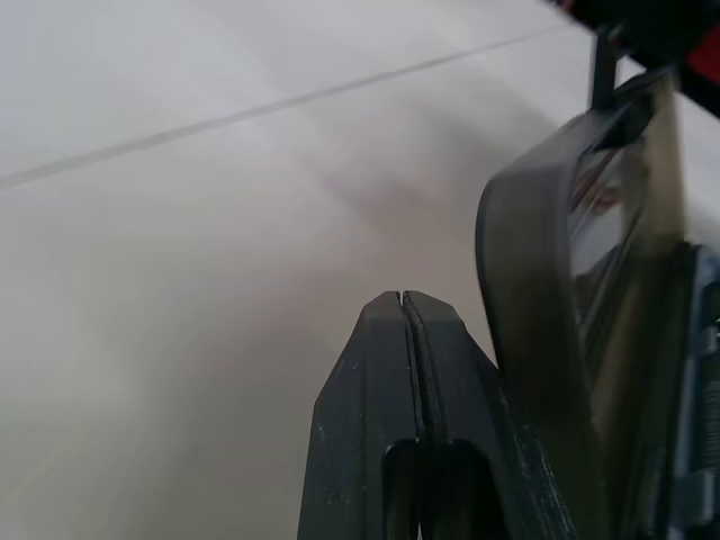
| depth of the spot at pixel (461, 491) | 5.9 cm |
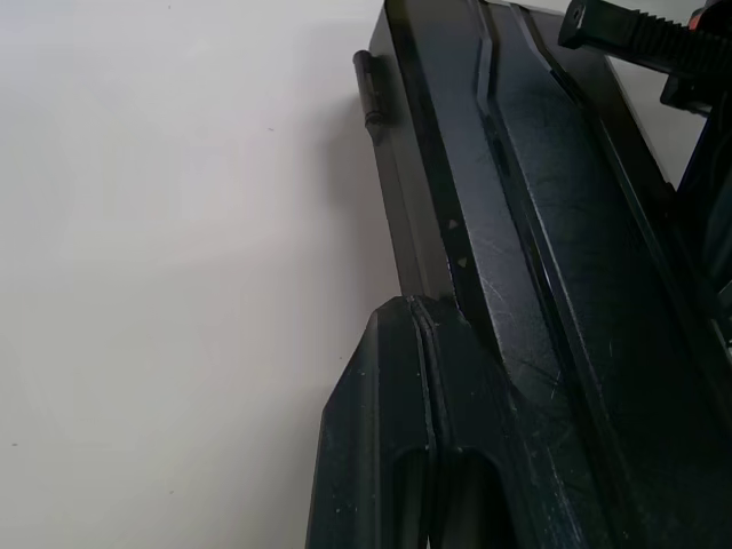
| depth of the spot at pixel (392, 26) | 13.5 cm |
